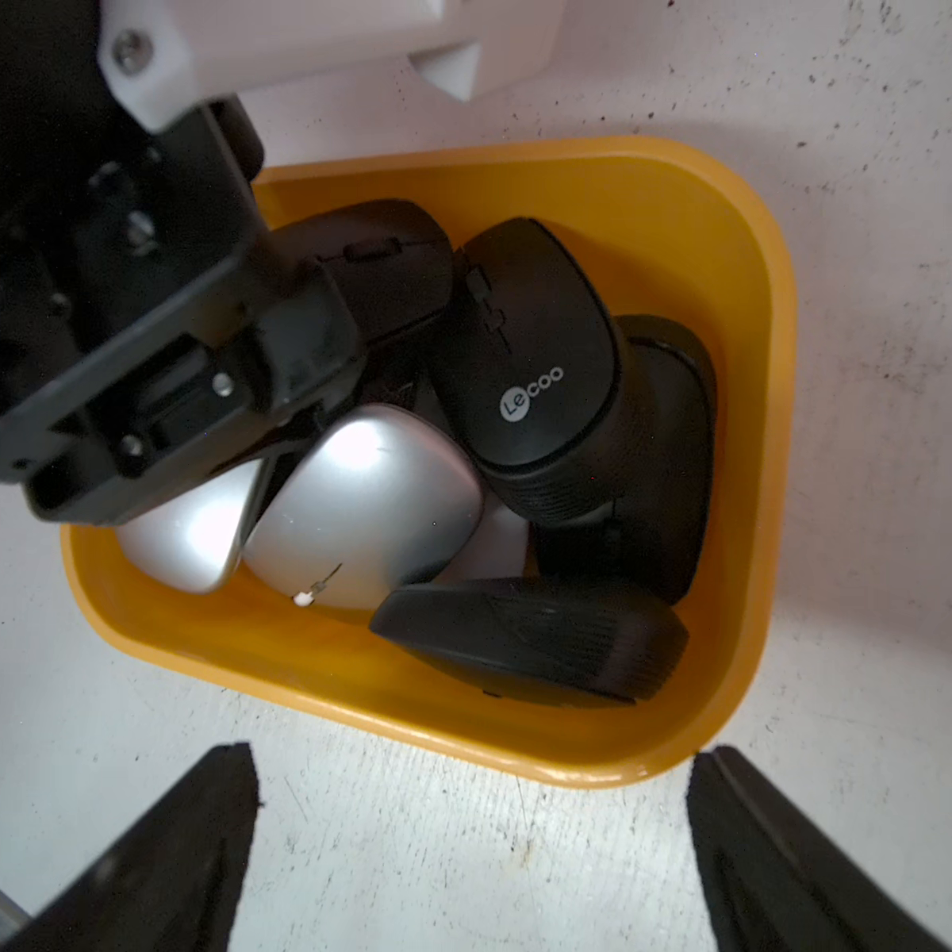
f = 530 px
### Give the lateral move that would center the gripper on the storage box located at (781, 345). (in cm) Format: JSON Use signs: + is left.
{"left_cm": -7.2}

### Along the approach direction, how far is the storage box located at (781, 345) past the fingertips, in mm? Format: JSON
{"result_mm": 69}

